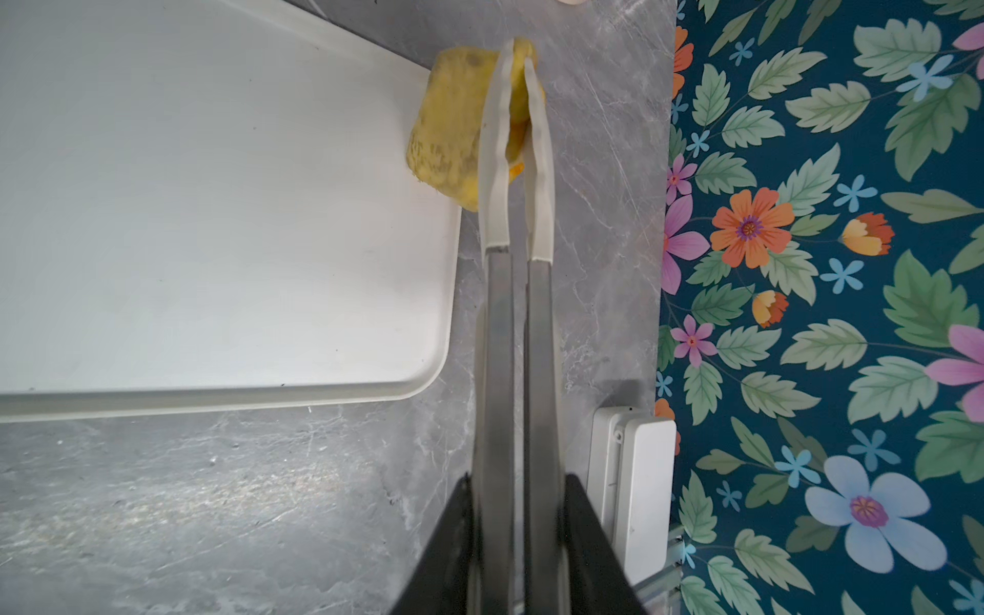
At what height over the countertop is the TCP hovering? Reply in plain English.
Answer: The tool tip's height over the countertop is 181 millimetres.
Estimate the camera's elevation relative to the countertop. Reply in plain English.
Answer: The camera is 260 millimetres above the countertop.
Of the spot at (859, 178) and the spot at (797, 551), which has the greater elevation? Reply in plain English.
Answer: Of the spot at (859, 178) and the spot at (797, 551), the spot at (859, 178) is higher.
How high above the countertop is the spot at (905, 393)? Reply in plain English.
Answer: Measured up from the countertop, the spot at (905, 393) is at 192 millimetres.
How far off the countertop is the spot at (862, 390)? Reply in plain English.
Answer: Relative to the countertop, the height of the spot at (862, 390) is 165 millimetres.
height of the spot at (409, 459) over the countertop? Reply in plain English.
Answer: The spot at (409, 459) is 0 millimetres above the countertop.
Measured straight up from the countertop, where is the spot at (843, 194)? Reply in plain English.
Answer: The spot at (843, 194) is 146 millimetres above the countertop.
